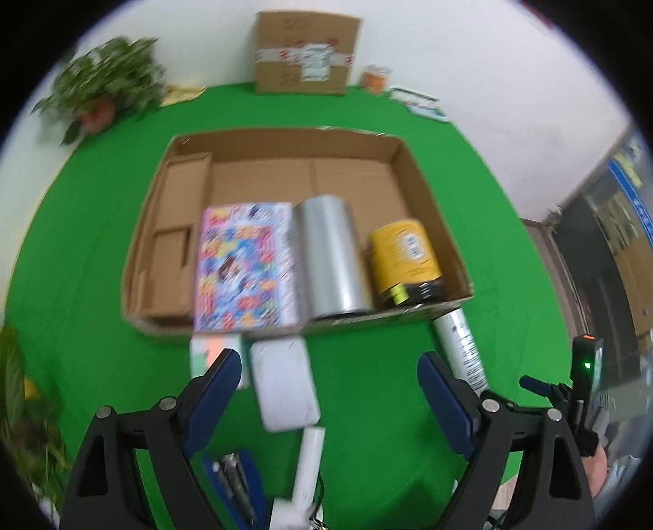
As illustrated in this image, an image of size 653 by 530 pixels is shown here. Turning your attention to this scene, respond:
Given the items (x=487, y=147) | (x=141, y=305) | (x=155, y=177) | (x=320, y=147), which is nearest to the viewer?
(x=141, y=305)

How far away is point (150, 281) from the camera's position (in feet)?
0.836

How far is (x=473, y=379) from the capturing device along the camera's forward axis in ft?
0.899

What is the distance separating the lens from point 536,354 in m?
0.342

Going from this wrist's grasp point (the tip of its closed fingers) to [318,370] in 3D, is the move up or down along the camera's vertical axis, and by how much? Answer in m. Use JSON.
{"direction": "down", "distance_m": 0.072}

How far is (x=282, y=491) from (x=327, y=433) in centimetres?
9.7

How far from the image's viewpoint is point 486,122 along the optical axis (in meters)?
0.812

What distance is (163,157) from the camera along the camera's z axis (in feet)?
1.020

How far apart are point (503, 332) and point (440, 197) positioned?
297 millimetres

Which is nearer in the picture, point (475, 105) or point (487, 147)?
point (475, 105)

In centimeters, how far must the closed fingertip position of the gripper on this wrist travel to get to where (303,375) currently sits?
15.3

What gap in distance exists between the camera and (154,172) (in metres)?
0.389

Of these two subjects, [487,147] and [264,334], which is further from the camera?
[487,147]

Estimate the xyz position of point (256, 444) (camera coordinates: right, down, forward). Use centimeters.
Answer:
(-8.0, 18.9, 24.0)

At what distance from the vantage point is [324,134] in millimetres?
399

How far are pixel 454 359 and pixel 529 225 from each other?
2187 millimetres

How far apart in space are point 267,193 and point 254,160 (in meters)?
0.097

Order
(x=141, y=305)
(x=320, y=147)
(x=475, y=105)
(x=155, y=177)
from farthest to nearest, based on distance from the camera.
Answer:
(x=475, y=105) → (x=320, y=147) → (x=155, y=177) → (x=141, y=305)

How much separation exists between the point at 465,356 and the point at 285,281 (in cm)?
25.1

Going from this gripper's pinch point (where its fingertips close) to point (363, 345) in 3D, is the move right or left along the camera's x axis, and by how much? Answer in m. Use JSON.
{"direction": "right", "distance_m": 0.047}

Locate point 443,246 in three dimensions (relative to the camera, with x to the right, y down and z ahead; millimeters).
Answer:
(171, -51, 337)

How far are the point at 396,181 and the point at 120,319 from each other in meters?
0.524

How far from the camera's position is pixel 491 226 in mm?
463

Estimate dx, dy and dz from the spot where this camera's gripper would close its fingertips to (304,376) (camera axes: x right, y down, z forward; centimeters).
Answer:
(-2.3, 7.0, 13.3)

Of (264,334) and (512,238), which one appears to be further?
(512,238)

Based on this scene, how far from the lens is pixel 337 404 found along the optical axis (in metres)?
0.274

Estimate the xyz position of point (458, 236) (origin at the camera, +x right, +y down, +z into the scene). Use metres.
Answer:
(0.254, -0.086, 0.427)
